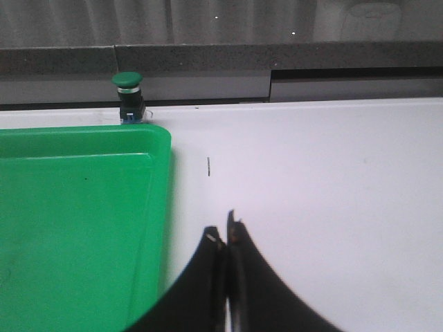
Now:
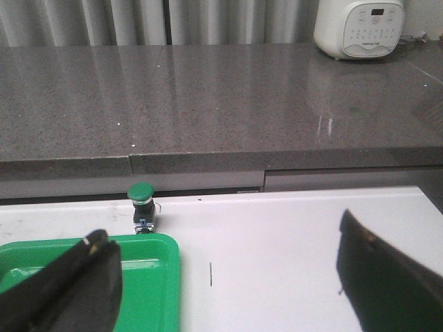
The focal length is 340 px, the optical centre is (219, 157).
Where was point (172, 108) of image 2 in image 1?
[166, 16]
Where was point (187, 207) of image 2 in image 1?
[182, 113]
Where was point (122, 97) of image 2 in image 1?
[111, 9]
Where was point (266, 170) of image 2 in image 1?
[272, 71]
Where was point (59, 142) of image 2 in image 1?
[36, 38]
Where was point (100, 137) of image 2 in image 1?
[83, 34]
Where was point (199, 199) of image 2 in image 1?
[196, 108]
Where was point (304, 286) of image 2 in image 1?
[318, 177]
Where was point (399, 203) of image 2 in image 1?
[424, 109]
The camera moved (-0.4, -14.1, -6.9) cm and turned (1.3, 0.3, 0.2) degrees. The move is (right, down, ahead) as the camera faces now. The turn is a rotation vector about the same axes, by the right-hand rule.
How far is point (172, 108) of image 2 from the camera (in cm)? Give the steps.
Match in image 1: (166, 16)
Lens distortion: small
Corrected for the turn = (166, 16) rotated by (-1.3, -0.3, -0.2) degrees = (164, 25)
Shift in y = 25 - 108 = -83 px
Pixels from centre = 25 - 157 = -132 px
Depth = (focal length × move down - pixels from centre × move ahead) / shift = (340 × (-14.1) - (-132) × (-6.9)) / (-83) = (-4794 - 910.8) / (-83) = -5704.8 / (-83) = 68.7 cm
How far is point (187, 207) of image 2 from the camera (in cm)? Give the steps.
Match in image 1: (182, 113)
Lens distortion: small
Corrected for the turn = (182, 113) rotated by (-1.3, -0.3, -0.2) degrees = (180, 121)
Shift in y = 121 - 207 = -86 px
Pixels from centre = 121 - 157 = -36 px
Depth = (focal length × move down - pixels from centre × move ahead) / shift = (340 × (-14.1) - (-36) × (-6.9)) / (-86) = (-4794 - 248.4) / (-86) = -5042.4 / (-86) = 58.6 cm
